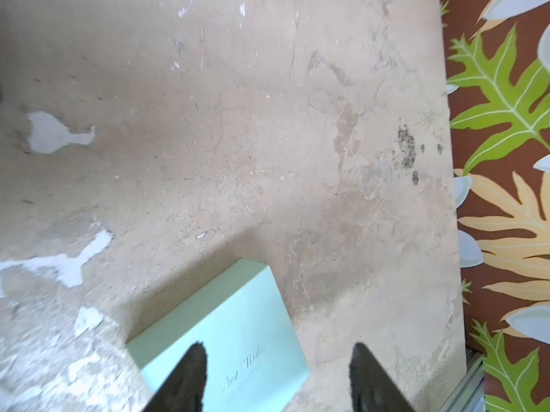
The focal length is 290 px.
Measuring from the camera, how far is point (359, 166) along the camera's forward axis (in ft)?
1.083

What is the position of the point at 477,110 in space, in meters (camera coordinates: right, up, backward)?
(0.373, 0.166, -0.528)

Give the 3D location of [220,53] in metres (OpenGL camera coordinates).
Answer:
(-0.041, 0.109, -0.222)

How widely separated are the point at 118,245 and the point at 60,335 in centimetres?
5.1

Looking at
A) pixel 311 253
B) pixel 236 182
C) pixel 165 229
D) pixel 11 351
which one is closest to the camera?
pixel 11 351

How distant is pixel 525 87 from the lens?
470 mm

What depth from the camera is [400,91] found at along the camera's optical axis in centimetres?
39.2

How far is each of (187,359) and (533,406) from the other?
0.688m

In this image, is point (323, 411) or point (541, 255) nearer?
point (323, 411)

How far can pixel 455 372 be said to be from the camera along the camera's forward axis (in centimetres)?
48.8

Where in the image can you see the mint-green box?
[241,328]

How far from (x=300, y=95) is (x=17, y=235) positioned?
22.7cm

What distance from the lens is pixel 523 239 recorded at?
49.3 cm

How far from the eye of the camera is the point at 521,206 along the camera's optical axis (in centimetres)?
49.0

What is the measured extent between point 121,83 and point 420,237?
0.402 m

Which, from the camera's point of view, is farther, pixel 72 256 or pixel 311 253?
pixel 311 253

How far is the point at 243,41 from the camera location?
23.5 centimetres

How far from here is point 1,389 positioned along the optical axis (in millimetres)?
147
